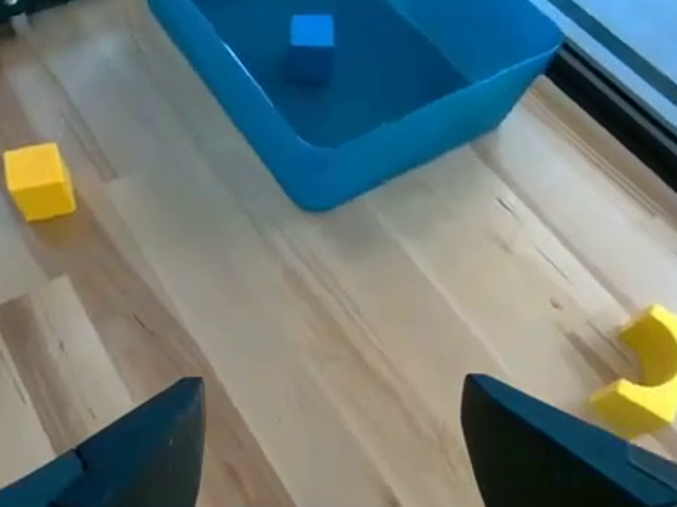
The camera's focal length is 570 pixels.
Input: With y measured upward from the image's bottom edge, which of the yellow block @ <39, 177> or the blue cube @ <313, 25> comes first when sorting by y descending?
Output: the blue cube
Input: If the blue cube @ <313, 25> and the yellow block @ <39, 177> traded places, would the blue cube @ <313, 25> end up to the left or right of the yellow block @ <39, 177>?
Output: left
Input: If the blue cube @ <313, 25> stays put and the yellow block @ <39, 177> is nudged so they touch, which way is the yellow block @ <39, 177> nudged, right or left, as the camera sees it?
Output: right
